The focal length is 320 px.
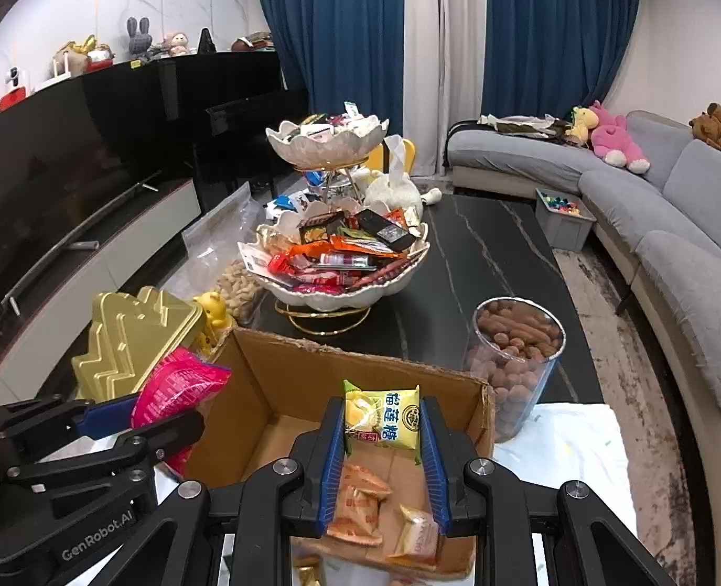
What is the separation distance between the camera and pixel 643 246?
80.0 centimetres

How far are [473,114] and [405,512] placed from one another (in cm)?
254.7

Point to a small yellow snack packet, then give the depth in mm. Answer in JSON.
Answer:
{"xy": [382, 418], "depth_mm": 106}

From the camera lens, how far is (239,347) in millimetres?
295

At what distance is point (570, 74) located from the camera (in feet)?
5.302

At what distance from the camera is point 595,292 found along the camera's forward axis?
1.138 meters

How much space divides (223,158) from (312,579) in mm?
1943

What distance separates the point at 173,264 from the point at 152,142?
71.1cm

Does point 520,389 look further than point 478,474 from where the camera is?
Yes

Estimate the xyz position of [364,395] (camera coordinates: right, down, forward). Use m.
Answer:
(0.001, 0.037, 0.112)

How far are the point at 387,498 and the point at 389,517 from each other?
0.020 m

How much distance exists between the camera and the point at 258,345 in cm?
28.5

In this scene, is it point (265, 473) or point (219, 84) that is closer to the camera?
point (265, 473)

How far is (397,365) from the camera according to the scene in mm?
244

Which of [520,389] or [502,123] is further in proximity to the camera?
[502,123]

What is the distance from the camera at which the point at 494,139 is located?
5.107 feet

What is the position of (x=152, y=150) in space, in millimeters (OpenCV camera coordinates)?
(-1148, -804, 1387)

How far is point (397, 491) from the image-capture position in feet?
0.917

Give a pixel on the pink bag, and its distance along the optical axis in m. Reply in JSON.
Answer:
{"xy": [179, 388], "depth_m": 0.139}
